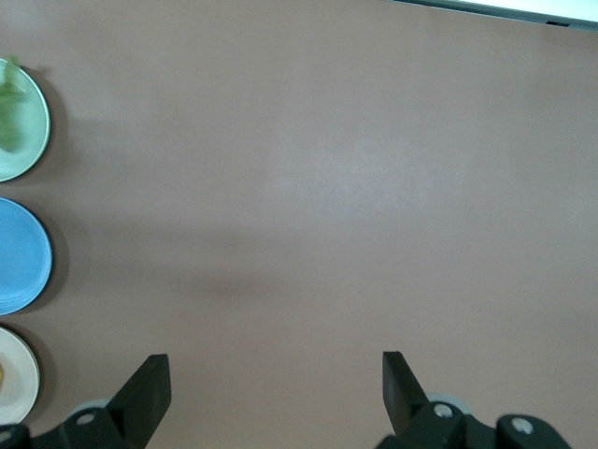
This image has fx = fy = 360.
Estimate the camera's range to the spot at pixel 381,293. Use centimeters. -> 63.0 centimeters
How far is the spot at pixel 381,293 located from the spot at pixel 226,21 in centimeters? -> 52.6 centimeters
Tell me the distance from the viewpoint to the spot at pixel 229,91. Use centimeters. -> 60.2 centimeters
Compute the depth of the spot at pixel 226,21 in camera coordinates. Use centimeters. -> 59.3 centimeters
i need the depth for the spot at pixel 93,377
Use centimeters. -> 63.0 centimeters
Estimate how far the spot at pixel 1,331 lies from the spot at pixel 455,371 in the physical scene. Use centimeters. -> 78.9 centimeters
